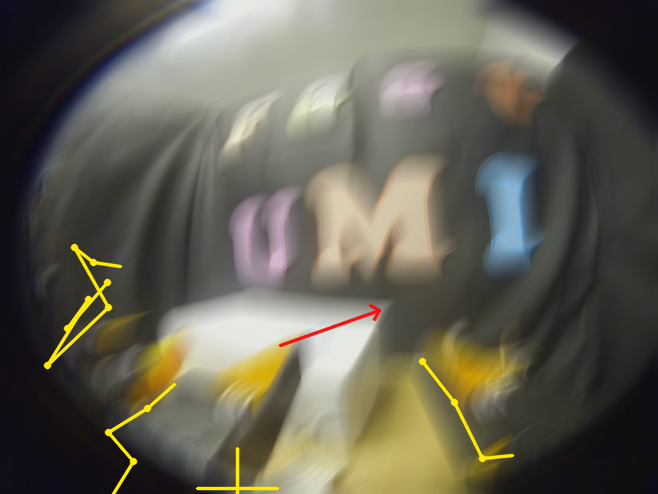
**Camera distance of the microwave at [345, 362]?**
Approximately 248 millimetres

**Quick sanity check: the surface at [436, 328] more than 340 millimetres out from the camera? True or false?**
True

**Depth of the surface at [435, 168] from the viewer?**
Approximately 501 millimetres

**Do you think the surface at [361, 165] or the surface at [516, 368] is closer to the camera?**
The surface at [516, 368]

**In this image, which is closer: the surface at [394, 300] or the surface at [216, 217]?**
The surface at [394, 300]

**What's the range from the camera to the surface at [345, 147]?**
Approximately 616 millimetres

